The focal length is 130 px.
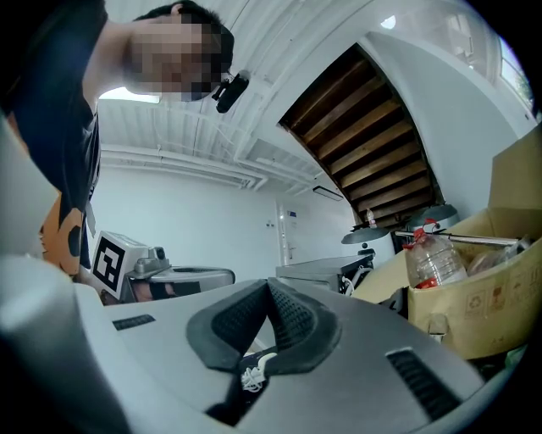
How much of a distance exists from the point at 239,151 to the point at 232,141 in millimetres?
347

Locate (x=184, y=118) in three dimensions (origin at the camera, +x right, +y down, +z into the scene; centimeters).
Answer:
(-114.3, -126.2, 124.0)

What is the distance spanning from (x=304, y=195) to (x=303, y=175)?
1001 millimetres

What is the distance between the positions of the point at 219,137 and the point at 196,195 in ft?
3.35

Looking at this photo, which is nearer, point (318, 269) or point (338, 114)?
point (318, 269)

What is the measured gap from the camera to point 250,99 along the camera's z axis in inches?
46.77

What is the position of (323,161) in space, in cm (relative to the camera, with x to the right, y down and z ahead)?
(70.9, -73.6, 162.2)

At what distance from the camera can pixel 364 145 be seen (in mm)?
1251

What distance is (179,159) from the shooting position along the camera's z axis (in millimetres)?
1575

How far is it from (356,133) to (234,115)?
1.49m

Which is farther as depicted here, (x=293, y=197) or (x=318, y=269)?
(x=293, y=197)

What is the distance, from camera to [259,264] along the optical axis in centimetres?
216.6

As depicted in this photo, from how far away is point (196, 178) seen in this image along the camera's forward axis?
2.06 metres

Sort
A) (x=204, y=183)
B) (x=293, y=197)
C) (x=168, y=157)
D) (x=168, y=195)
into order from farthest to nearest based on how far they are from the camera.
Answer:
(x=293, y=197) → (x=204, y=183) → (x=168, y=195) → (x=168, y=157)

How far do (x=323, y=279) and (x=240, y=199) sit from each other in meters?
2.08

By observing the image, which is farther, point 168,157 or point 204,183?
point 204,183

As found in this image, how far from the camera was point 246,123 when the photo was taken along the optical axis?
1.49 m

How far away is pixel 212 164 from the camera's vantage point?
5.637ft

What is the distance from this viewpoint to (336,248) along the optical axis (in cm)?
323.0

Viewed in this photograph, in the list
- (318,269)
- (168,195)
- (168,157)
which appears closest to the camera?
(318,269)

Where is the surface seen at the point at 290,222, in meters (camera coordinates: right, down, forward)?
(0.398, 0.167, 2.740)

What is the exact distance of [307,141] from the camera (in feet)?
4.85

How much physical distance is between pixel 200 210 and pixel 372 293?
225.8cm
